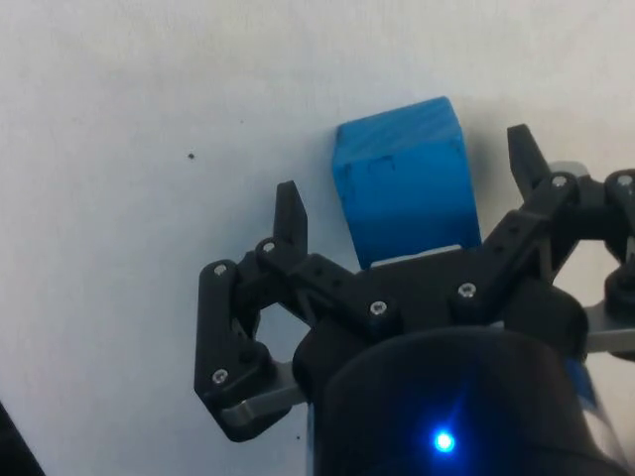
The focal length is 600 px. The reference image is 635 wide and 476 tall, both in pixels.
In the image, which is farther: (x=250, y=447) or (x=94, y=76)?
(x=250, y=447)

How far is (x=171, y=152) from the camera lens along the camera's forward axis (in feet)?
0.923

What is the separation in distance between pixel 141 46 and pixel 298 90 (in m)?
0.069

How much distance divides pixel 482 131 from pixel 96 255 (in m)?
0.200

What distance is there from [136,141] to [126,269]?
72 millimetres

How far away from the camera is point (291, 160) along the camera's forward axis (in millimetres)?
279

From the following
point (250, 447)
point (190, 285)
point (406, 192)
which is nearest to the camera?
point (406, 192)

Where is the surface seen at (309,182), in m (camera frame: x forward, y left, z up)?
(0.283, 0.005, 0.031)

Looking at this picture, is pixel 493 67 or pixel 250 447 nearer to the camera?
pixel 493 67

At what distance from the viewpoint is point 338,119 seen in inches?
10.52

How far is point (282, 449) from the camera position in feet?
1.228

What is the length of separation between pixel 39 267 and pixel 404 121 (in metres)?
0.206

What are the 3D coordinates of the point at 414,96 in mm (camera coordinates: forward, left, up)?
(260, -41, 65)

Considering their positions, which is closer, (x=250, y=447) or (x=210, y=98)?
(x=210, y=98)

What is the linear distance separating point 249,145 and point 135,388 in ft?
0.563

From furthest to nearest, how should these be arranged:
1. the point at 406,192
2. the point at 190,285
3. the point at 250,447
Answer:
the point at 250,447, the point at 190,285, the point at 406,192

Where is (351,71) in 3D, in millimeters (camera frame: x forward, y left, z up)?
(257, -14, 75)

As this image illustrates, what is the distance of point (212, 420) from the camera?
0.367 meters

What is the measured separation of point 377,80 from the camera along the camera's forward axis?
258 millimetres

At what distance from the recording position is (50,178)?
29.3 cm

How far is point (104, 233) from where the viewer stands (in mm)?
306

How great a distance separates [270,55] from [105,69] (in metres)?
0.073

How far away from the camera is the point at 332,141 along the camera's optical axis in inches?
10.73
